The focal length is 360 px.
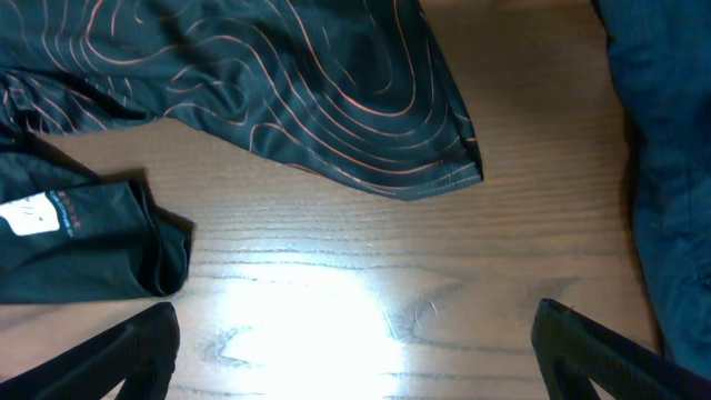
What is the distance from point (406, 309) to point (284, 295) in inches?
3.38

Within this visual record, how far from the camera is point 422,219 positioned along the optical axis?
24.5 cm

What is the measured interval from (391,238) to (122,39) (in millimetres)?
223

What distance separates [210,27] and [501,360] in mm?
302

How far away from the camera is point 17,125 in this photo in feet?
0.81

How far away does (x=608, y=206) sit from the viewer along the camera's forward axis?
0.24 metres

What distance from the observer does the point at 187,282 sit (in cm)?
25.6

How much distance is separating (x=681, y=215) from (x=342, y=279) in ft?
0.68

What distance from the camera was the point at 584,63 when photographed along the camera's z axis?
0.756ft

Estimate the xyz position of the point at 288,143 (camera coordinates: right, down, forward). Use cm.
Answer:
(-4.3, -3.6, 24.2)

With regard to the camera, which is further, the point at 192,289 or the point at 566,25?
the point at 192,289

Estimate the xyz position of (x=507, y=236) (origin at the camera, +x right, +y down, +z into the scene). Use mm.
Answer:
(106, 26, 245)

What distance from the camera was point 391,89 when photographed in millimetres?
233

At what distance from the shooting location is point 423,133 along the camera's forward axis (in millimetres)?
237

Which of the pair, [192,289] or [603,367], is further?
[192,289]

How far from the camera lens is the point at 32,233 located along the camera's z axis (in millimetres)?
252

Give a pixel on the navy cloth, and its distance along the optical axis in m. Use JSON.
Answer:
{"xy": [667, 167], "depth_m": 0.205}

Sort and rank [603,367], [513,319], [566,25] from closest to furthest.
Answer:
[603,367]
[566,25]
[513,319]
